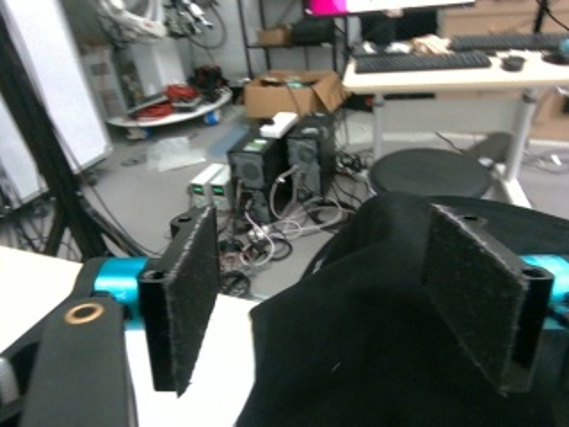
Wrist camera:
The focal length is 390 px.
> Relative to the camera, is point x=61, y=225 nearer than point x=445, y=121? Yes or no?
Yes
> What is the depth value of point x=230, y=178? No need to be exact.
1.9 meters
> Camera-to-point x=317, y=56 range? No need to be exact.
3.1 meters
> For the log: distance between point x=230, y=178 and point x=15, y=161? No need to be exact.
1.0 meters
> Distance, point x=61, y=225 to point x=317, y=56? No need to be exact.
2.4 meters
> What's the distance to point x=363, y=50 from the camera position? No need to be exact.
1.6 meters
